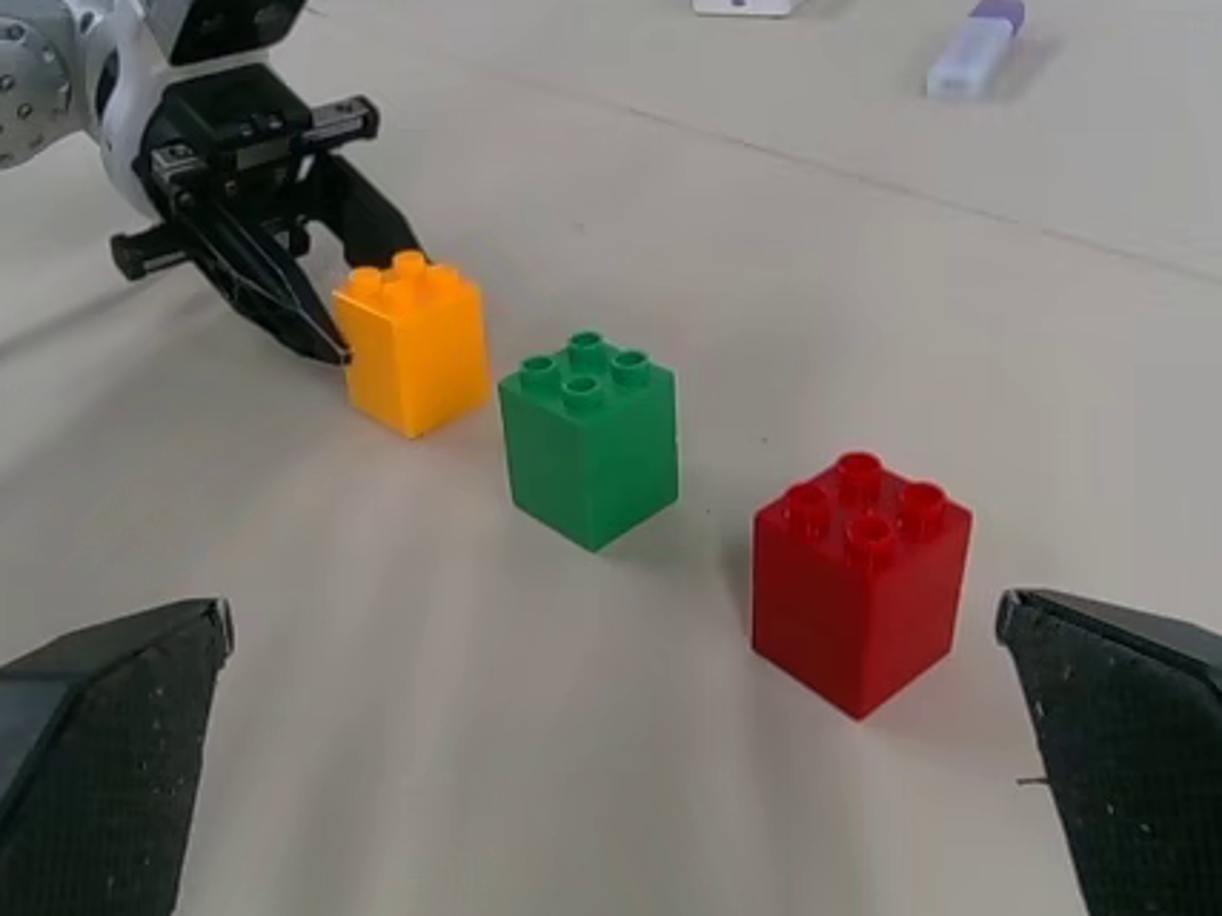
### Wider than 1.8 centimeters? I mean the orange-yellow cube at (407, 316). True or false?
true

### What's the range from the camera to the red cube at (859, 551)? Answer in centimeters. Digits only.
21.3

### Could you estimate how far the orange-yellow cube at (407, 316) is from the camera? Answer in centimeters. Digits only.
30.9

